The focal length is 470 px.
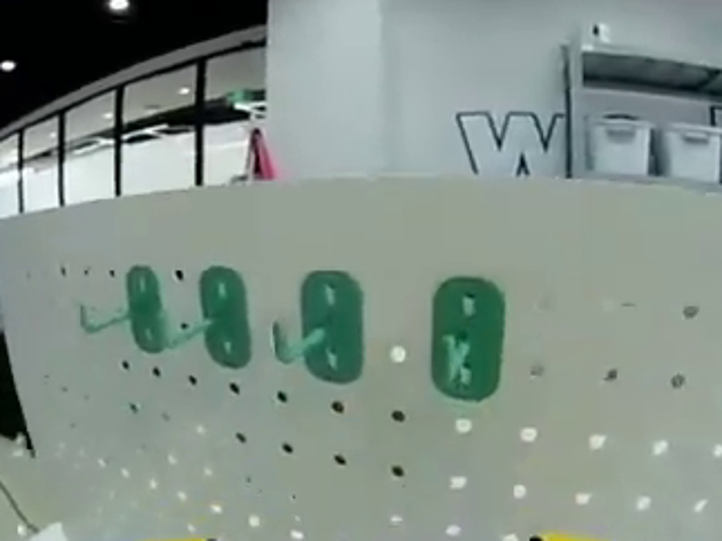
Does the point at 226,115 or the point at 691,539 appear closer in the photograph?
the point at 691,539

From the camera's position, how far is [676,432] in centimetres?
13.4

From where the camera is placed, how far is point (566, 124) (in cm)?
227.0

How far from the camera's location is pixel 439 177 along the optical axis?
0.15 metres

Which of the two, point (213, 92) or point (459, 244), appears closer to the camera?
point (459, 244)

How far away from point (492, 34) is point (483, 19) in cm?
11.2

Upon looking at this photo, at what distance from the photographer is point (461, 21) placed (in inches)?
93.88

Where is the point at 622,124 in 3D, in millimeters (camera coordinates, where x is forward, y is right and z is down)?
(1697, 1077, -641)

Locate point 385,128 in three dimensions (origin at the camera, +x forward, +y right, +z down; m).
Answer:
(2.424, 0.126, -0.754)

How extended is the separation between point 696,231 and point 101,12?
430.0 cm

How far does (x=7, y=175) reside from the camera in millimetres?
4590

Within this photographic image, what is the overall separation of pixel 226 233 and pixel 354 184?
0.196ft

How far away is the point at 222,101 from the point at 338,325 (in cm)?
379.5

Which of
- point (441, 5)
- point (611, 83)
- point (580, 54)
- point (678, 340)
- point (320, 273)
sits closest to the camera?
point (678, 340)

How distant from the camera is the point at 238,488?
0.703 feet

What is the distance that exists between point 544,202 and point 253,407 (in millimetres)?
147

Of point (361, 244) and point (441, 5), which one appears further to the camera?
point (441, 5)

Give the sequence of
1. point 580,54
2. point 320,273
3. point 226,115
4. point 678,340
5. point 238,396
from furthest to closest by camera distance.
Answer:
point 226,115
point 580,54
point 238,396
point 320,273
point 678,340

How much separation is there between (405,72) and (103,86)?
10.545ft

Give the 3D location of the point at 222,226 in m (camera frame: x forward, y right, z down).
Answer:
(0.190, -0.057, -0.019)

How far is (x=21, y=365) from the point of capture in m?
0.29

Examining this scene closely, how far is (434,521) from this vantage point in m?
0.17

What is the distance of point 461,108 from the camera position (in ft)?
8.07
